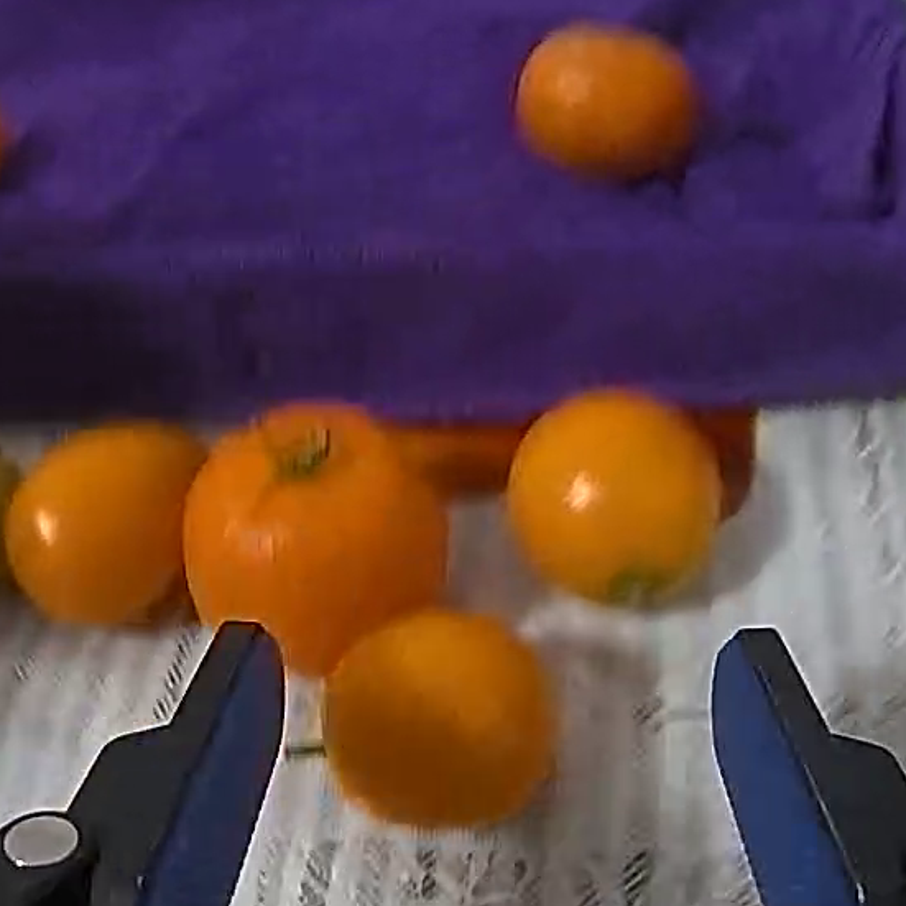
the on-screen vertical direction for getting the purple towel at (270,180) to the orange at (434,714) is down
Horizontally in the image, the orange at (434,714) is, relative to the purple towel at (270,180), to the right.
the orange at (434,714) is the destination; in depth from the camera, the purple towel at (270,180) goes closer
